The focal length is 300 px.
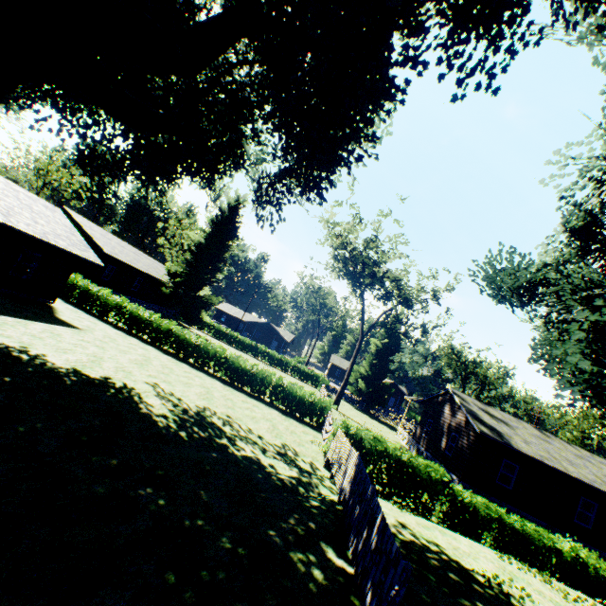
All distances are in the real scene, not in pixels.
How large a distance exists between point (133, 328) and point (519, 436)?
28215 mm

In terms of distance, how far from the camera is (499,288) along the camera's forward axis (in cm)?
2075

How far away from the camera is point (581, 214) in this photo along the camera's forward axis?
13805 mm

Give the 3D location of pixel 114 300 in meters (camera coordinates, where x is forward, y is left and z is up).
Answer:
(22.53, 14.05, 0.18)

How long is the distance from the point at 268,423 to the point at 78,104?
1820 cm

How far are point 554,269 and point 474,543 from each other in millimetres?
14776

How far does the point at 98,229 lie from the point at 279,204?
1095 inches

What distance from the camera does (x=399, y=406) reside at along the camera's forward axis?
7588cm

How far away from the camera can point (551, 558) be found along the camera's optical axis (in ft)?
39.3

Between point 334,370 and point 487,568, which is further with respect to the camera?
point 334,370

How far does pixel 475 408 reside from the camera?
22.9 metres

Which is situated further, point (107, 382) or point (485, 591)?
point (107, 382)

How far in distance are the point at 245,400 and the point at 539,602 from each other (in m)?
14.8

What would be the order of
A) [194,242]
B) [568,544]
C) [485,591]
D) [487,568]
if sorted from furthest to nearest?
[194,242] → [568,544] → [487,568] → [485,591]

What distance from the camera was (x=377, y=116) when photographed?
16.0 m

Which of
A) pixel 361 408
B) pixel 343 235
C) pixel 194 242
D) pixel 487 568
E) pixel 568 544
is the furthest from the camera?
pixel 361 408

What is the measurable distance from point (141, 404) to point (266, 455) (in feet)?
16.5

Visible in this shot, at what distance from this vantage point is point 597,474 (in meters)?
20.1

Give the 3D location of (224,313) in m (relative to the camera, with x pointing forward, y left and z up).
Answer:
(78.62, 20.27, -2.83)

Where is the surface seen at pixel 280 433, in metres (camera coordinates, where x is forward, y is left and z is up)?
(15.42, 1.13, -6.63)

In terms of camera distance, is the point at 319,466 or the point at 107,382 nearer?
the point at 107,382

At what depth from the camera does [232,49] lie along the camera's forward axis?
48.7ft

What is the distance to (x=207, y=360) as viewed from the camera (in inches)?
874
